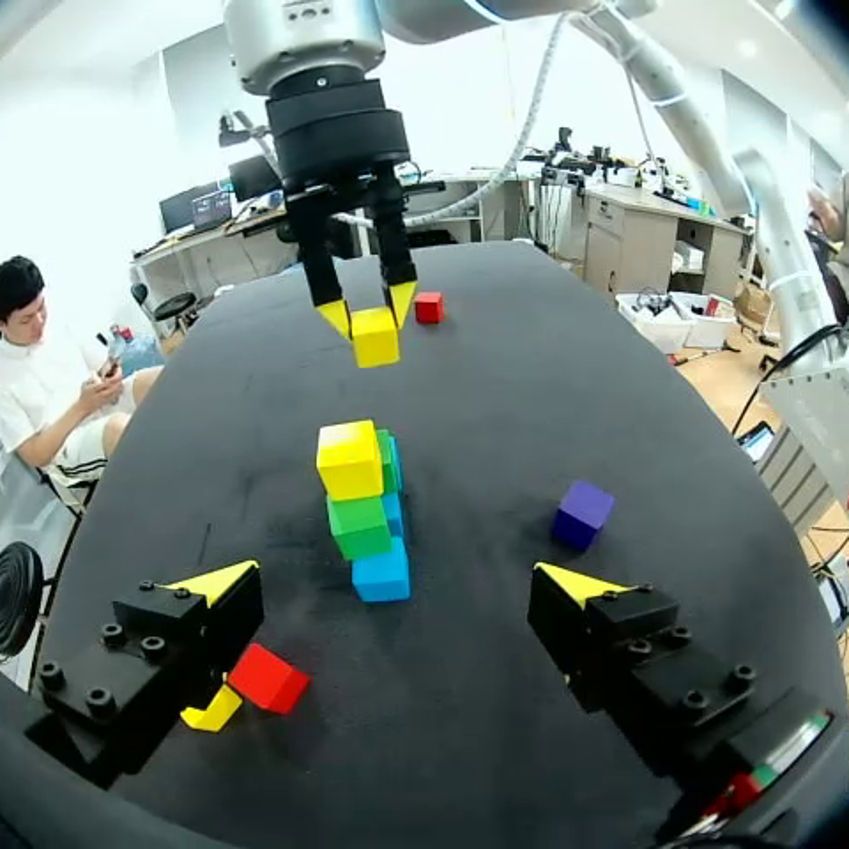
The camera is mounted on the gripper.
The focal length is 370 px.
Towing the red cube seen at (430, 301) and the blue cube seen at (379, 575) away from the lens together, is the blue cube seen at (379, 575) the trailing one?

yes

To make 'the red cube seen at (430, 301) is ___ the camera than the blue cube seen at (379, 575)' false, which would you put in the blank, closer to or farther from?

closer to

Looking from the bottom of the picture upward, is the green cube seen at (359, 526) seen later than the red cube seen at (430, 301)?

no

